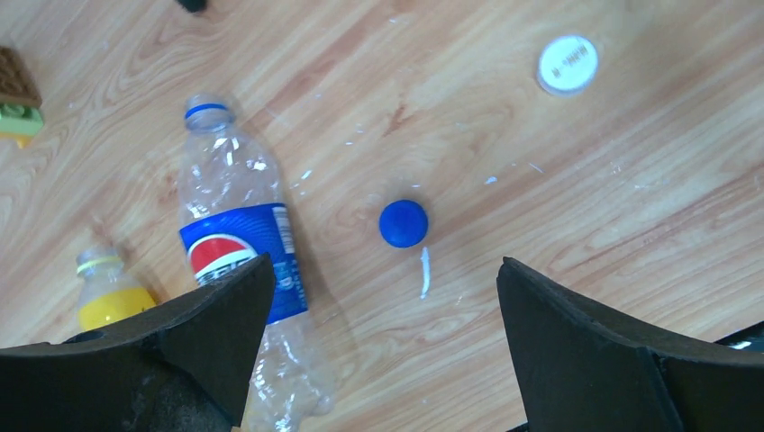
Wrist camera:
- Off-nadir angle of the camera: 19 deg
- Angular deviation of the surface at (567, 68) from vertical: 89 deg
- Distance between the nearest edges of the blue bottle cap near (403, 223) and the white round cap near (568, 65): 10 centimetres
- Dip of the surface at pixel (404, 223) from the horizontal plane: 10 deg
